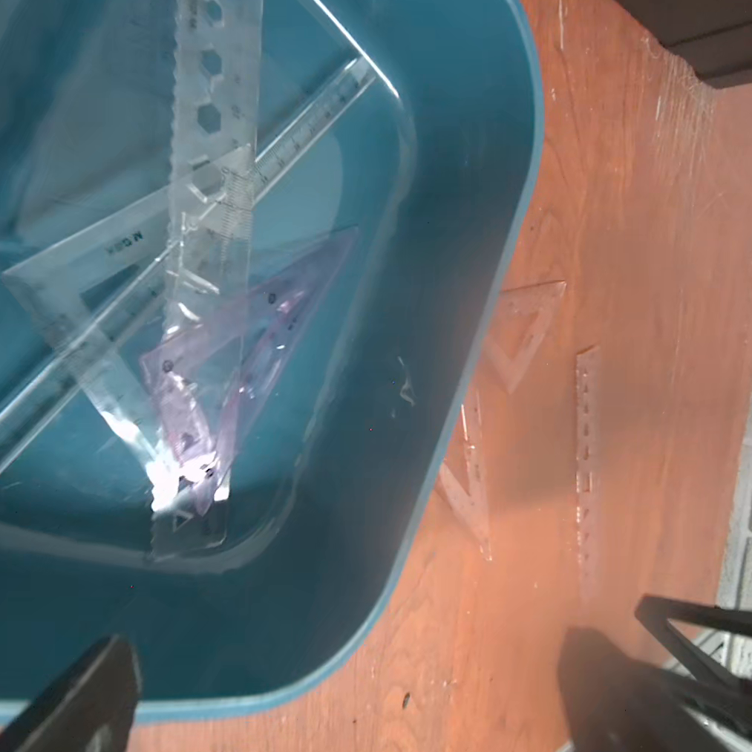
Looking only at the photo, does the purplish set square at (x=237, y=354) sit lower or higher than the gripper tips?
Higher
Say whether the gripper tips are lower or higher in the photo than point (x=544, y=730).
Higher
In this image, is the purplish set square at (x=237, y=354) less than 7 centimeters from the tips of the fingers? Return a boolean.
False
